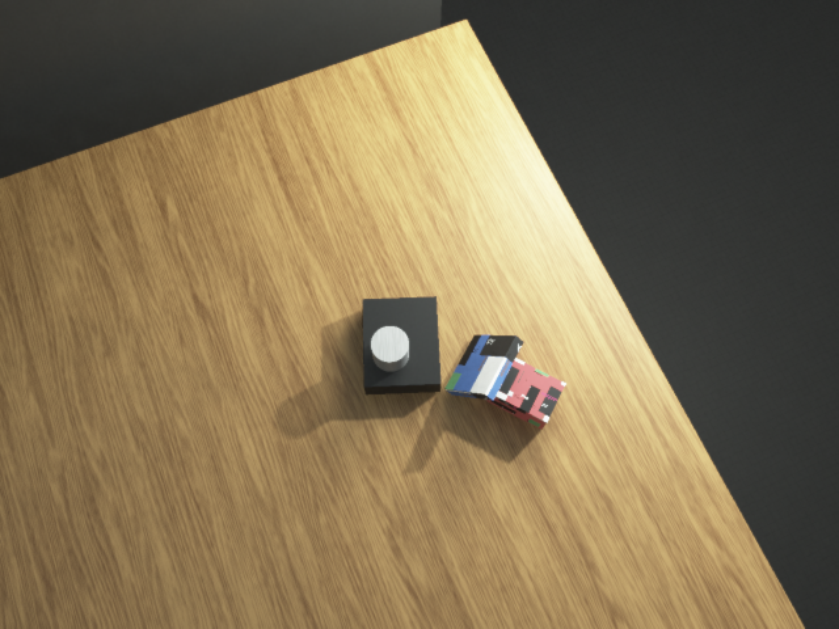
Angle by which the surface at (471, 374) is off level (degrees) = 52
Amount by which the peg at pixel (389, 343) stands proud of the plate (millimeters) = 36
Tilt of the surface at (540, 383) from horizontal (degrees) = 0
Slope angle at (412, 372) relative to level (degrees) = 0
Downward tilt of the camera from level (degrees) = 69
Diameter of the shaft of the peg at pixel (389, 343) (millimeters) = 41
